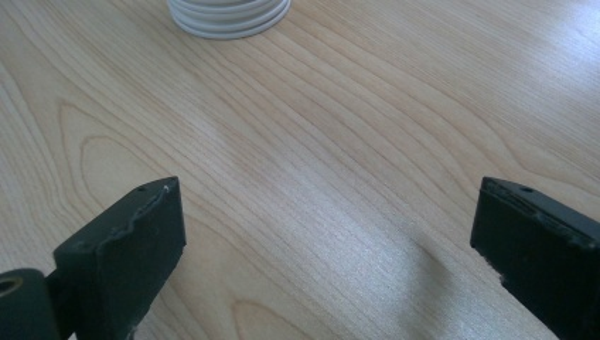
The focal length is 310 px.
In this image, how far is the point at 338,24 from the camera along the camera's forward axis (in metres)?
0.18

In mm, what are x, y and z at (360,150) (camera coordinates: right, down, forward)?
(26, -8, 134)

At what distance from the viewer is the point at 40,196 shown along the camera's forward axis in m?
0.12

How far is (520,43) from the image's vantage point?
0.556 feet

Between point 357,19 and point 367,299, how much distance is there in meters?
0.15

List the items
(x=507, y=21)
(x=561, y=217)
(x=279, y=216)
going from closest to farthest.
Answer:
(x=561, y=217)
(x=279, y=216)
(x=507, y=21)

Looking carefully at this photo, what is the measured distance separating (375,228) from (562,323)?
0.06 m

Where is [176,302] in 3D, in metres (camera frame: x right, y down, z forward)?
(-0.041, 0.045, 0.103)

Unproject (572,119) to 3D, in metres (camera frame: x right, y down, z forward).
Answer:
(0.128, -0.023, 0.143)

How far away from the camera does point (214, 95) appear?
149 millimetres

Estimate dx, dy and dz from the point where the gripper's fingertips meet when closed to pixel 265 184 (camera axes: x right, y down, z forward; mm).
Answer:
(-23, 0, 13)

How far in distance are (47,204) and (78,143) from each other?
0.03 meters

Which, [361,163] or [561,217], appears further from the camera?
[361,163]

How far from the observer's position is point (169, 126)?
0.14 meters

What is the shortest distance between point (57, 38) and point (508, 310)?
247 mm

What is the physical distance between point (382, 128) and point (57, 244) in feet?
0.45

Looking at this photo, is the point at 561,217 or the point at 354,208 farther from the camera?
the point at 354,208

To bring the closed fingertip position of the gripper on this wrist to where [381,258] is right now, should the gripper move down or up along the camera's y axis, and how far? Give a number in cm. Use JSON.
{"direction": "down", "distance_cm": 2.6}

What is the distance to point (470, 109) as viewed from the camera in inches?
5.74

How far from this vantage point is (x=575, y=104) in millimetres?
148

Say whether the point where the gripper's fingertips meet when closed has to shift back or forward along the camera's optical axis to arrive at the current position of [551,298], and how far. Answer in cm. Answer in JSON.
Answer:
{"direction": "back", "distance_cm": 4.6}

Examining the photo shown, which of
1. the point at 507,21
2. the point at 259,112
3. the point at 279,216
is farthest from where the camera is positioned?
the point at 507,21

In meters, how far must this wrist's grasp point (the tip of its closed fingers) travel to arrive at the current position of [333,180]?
0.01

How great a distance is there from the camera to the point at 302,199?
12.3 centimetres

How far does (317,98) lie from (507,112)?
0.09 metres

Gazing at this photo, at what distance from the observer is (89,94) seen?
0.490 ft

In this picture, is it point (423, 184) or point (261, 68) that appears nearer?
point (423, 184)
